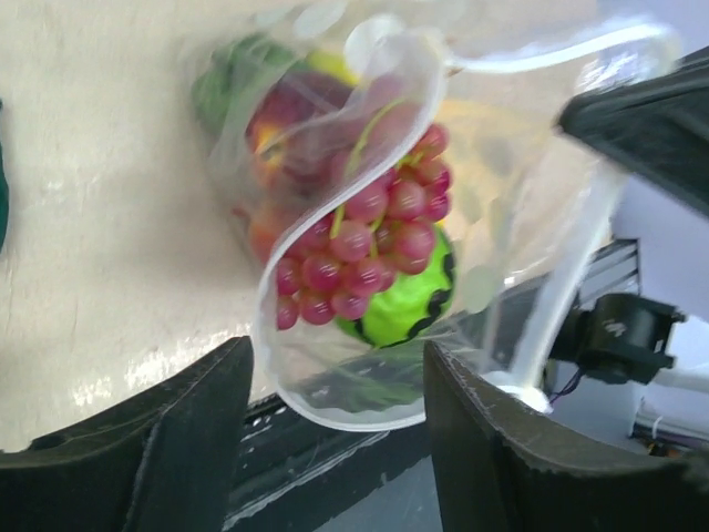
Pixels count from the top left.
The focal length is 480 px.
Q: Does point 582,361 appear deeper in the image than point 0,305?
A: Yep.
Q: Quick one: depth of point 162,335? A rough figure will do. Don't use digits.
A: Thirteen inches.
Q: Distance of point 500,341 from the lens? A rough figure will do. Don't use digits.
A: Nine inches.
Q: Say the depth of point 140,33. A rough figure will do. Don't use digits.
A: Twelve inches.
